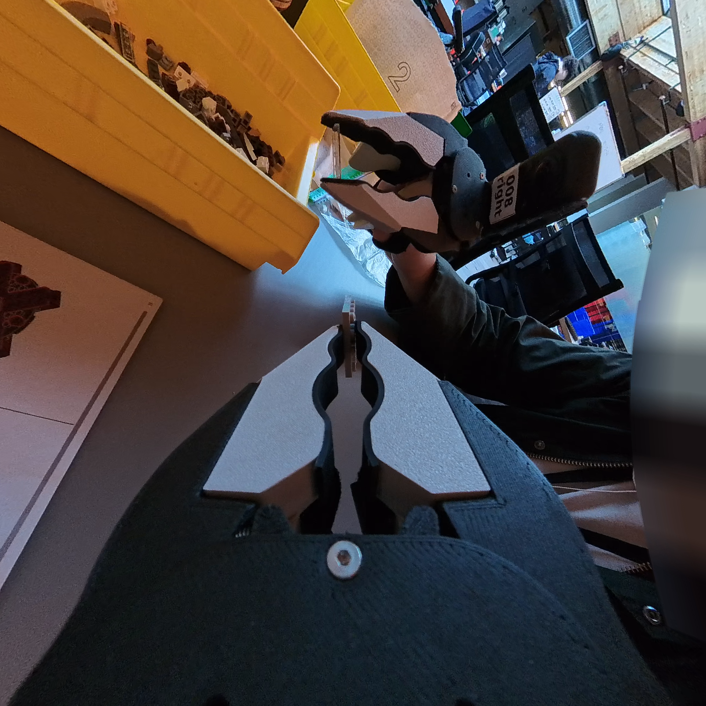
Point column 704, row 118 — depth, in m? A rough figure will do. 4.47 meters
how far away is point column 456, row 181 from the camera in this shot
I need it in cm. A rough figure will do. 24 centimeters
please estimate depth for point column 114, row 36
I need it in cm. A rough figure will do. 26 centimeters
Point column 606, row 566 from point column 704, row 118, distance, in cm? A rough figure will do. 756 centimeters
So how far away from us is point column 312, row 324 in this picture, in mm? 324 millimeters
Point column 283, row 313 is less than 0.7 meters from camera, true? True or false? True
